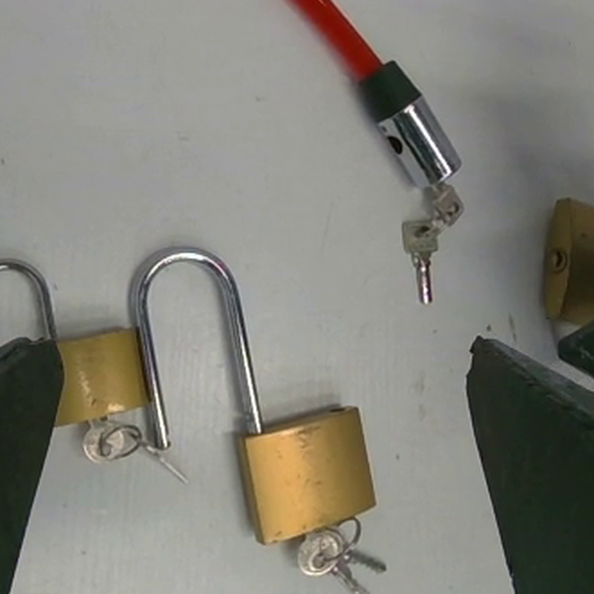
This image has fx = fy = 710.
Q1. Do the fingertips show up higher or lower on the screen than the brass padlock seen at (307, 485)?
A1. The fingertips are higher in the picture.

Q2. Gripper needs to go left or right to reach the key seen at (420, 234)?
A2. Looks like right.

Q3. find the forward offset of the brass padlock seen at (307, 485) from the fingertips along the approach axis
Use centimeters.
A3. 3.7 cm forward.

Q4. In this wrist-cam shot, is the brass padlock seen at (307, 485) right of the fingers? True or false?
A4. True.

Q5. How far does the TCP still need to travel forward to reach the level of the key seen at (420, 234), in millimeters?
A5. 154 mm ahead.

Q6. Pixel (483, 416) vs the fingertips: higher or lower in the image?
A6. Pixel (483, 416) is lower in the image.

